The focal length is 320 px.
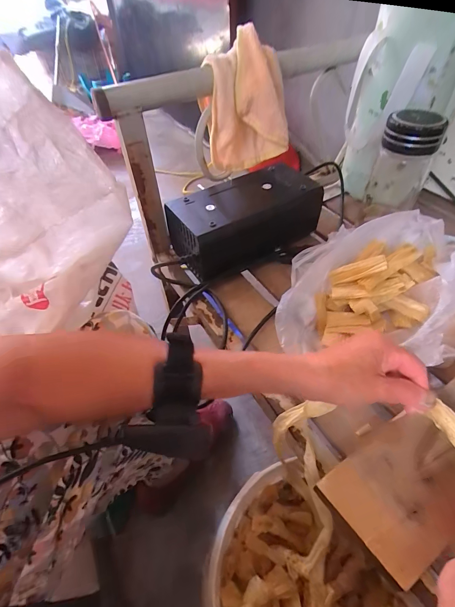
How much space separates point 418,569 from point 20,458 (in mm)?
317

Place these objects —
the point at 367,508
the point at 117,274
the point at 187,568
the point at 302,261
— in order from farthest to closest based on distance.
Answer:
the point at 187,568
the point at 117,274
the point at 302,261
the point at 367,508

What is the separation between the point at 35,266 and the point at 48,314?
7.4 cm

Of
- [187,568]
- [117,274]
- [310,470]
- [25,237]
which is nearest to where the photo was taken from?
[310,470]

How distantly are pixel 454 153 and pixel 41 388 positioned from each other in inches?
25.10

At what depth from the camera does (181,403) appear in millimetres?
252

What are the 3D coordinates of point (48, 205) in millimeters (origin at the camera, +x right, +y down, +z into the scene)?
(-174, -95, 308)

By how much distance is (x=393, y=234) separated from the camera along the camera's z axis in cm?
44.1

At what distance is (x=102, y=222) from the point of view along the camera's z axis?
0.33 m

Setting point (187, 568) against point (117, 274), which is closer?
point (117, 274)

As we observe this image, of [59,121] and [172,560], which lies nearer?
[59,121]

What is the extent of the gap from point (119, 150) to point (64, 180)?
1681 mm

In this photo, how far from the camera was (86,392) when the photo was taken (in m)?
0.23

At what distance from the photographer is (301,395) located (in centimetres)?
25.2

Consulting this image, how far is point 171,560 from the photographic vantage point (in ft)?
1.77

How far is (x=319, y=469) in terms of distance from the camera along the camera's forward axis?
296 millimetres

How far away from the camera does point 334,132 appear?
1.892 ft

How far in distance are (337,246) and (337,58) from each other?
0.29 metres

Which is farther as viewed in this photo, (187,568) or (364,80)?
(187,568)

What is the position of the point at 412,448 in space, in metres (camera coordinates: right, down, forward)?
(0.165, 0.130, 0.284)

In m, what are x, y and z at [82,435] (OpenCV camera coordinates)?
(-0.126, 0.115, 0.276)

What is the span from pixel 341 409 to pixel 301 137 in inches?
17.74

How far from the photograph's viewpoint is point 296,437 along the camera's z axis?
1.036ft
